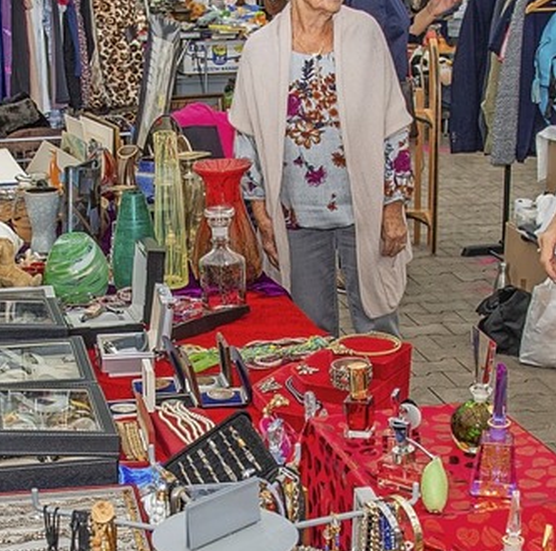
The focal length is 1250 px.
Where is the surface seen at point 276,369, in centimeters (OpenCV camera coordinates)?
(0, 19, 255)

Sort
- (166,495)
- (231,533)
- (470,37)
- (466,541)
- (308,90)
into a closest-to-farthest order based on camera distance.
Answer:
(231,533), (166,495), (466,541), (308,90), (470,37)

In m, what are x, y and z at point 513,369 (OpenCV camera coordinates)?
(0.93, 0.37, 5.03)

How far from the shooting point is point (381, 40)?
10.5 feet

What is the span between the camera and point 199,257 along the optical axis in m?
3.13

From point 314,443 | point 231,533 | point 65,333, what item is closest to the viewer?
point 231,533

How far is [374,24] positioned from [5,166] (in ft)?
5.25

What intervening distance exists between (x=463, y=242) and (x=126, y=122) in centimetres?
230

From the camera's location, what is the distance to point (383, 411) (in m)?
2.13

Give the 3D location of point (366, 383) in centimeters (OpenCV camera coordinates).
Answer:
(14, 18, 206)

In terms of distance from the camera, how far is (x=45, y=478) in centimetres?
202

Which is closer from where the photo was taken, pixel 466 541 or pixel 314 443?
pixel 466 541

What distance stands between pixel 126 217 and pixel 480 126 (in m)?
4.15

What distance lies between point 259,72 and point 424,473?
1.61m

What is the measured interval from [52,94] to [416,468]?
527 cm

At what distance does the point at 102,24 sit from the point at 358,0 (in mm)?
2228

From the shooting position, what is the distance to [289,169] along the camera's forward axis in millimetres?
3255

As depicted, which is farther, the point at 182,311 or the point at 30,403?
the point at 182,311

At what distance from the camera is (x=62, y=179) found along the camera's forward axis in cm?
347

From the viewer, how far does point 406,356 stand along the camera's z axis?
248 cm

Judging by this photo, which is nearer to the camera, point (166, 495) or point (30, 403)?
point (166, 495)

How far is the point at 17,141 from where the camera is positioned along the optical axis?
480 cm

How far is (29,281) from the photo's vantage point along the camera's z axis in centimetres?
304
